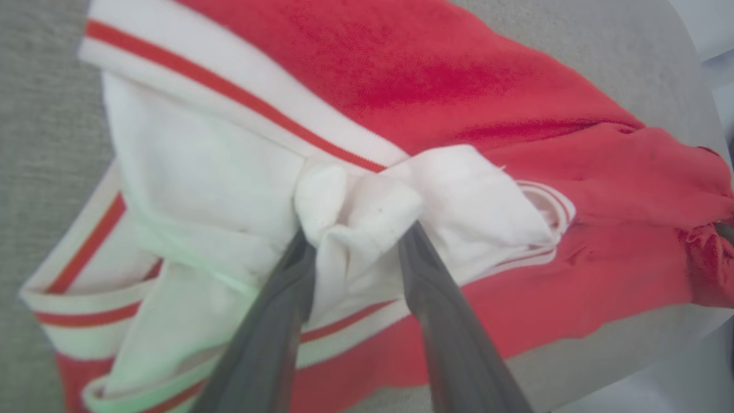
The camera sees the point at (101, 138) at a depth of 0.086 m.
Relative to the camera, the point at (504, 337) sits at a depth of 0.155 m.
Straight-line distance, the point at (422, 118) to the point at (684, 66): 0.356 m.
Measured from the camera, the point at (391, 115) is 0.127 m away.
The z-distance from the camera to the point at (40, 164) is 0.080 m.
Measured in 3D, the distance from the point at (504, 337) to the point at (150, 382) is 0.147 m.
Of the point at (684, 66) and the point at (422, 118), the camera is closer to the point at (422, 118).
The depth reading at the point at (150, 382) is 0.084 m.
